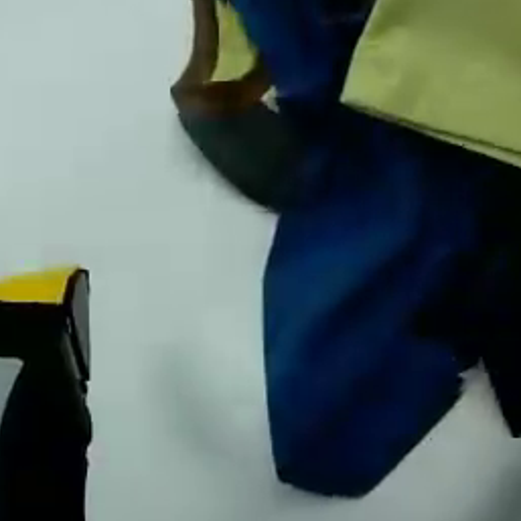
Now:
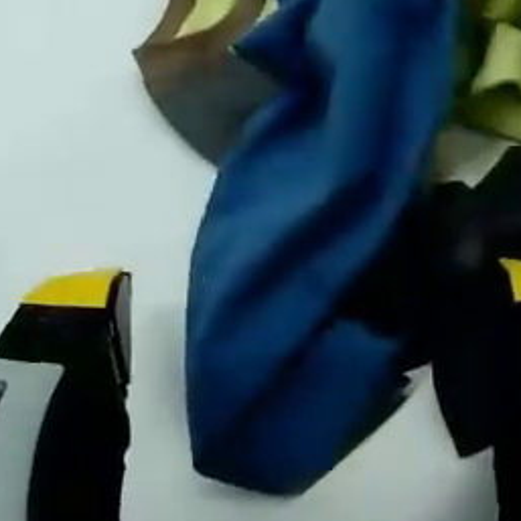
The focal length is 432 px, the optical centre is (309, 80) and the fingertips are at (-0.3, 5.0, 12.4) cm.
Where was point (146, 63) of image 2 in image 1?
[182, 103]
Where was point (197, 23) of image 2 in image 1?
[227, 71]
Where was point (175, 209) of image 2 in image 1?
[212, 241]
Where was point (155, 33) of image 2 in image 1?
[185, 74]
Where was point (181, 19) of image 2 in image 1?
[210, 65]
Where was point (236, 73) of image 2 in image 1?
[271, 119]
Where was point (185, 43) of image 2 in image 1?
[217, 89]
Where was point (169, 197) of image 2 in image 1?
[206, 230]
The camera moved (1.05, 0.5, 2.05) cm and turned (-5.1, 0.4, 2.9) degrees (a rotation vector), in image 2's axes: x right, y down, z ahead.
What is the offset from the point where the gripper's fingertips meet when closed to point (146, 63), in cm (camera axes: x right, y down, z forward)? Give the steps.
Match in image 1: (182, 103)
Lens distortion: too large to triangulate
Depth by eye ≈ 21.6 cm
Right of the camera ≈ -8.6 cm
Down from the camera ≈ -0.9 cm
From the fingertips = (right, down, depth) - fingertips = (-8.6, -0.9, 21.6) - (-0.3, 5.0, 12.4) = (-8.3, -5.9, 9.2) cm
If I closed now, would that point be between the fingertips? no
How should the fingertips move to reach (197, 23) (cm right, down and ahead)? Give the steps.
Match in image 1: (227, 71)
Lens distortion: too large to triangulate
Depth by eye ≈ 23.3 cm
Right of the camera ≈ -6.2 cm
Down from the camera ≈ -3.2 cm
From the fingertips = (right, down, depth) - fingertips = (-6.2, -3.2, 23.3) - (-0.3, 5.0, 12.4) = (-5.9, -8.2, 10.9) cm
If I closed now, would that point be between the fingertips? no
